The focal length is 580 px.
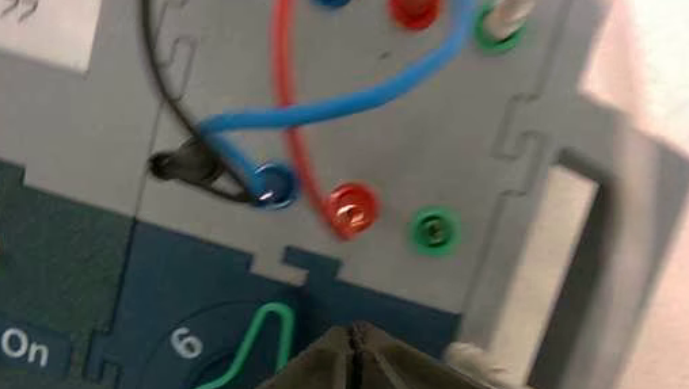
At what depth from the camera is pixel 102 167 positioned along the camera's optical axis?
0.168 m

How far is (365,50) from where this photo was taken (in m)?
0.161

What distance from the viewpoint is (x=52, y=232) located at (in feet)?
0.556

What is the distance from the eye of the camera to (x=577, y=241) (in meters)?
0.162

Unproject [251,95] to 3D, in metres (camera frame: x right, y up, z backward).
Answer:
(-0.026, 0.028, -0.164)

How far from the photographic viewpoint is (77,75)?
167 millimetres

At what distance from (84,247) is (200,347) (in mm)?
46

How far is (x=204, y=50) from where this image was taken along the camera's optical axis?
0.537 ft

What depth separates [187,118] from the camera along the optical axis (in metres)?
0.164

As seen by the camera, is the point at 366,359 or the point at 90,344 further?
the point at 90,344

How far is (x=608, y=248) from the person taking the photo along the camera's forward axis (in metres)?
0.161

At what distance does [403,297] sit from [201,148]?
0.232ft

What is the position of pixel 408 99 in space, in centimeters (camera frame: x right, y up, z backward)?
(1.7, 2.6, -16.1)

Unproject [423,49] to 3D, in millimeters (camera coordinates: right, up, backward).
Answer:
(21, 39, -161)

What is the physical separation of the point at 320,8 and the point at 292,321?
8.8cm

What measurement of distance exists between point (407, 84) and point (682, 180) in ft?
0.257

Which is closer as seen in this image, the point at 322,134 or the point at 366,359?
the point at 366,359

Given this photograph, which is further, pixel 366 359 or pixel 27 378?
pixel 27 378

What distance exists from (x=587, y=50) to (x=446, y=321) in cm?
8.2

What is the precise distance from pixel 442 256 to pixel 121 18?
114 mm

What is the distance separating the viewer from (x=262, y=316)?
166 millimetres
